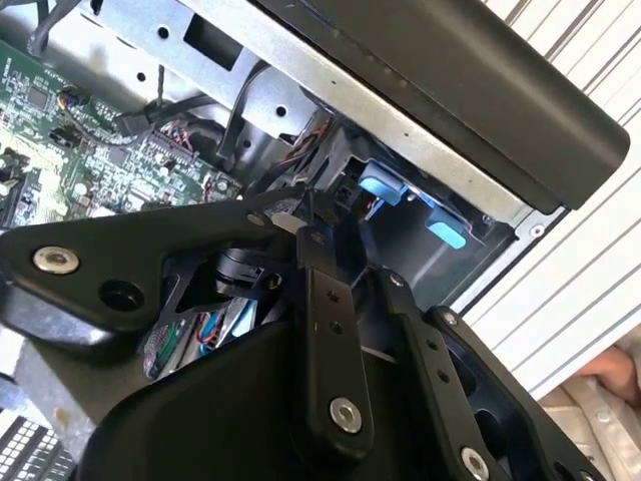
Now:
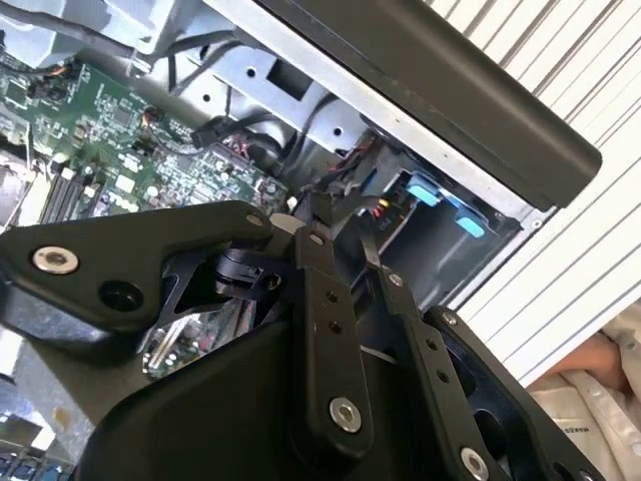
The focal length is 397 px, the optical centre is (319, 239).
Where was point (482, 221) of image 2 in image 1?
[463, 227]
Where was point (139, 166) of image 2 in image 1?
[64, 159]
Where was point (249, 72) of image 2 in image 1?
[161, 32]
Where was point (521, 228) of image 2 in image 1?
[515, 237]
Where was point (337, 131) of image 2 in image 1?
[280, 111]
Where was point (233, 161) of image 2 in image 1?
[175, 153]
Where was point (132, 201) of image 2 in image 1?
[60, 201]
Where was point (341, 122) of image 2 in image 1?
[284, 99]
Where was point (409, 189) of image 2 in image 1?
[361, 184]
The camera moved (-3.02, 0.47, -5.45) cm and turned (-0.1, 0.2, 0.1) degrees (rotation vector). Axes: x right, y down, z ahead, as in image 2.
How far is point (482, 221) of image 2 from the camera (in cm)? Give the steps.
Match in image 1: (463, 227)
Lens distortion: small
With the camera's turn undone = (463, 227) rotated by (0.1, -0.2, -0.1) degrees = (461, 226)
Shift in x = 461 - 482 = -21 px
Pixels from centre = 461 - 319 = 142 px
Depth = (focal length * move right - pixels from centre * move ahead) / shift = (397 * (-3.02) - 142 * (-5.45)) / (-21) = (-1198.94 - (-773.9)) / (-21) = -425.04 / (-21) = 20.2 cm
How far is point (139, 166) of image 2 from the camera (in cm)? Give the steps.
Match in image 1: (64, 159)
Lens distortion: small
With the camera's turn undone = (64, 159) rotated by (0.1, -0.2, -0.1) degrees = (62, 159)
Shift in x = 62 - 139 = -77 px
Pixels from centre = 62 - 319 = -257 px
Depth = (focal length * move right - pixels from centre * move ahead) / shift = (397 * (-3.02) - (-257) * (-5.45)) / (-77) = (-1198.94 - 1400.65) / (-77) = -2599.59 / (-77) = 33.8 cm
